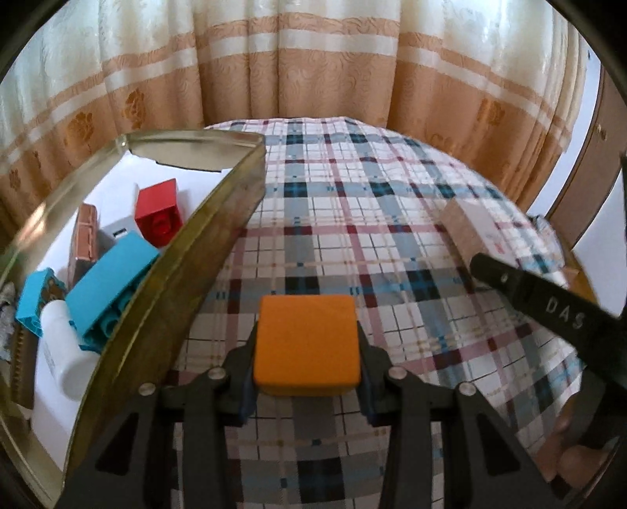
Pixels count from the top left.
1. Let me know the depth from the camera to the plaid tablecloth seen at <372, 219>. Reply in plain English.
7.4 inches from the camera.
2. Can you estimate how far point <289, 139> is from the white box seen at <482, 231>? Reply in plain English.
They're about 9.3 inches apart.
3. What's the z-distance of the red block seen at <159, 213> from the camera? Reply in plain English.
About 5.2 inches.
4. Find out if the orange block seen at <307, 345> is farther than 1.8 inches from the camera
Yep
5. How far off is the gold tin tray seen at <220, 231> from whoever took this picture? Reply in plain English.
It's roughly 5.3 inches from the lens.
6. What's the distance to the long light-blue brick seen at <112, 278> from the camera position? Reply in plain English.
About 3.7 inches from the camera.
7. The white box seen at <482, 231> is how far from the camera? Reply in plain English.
Somewhere near 5.7 inches.
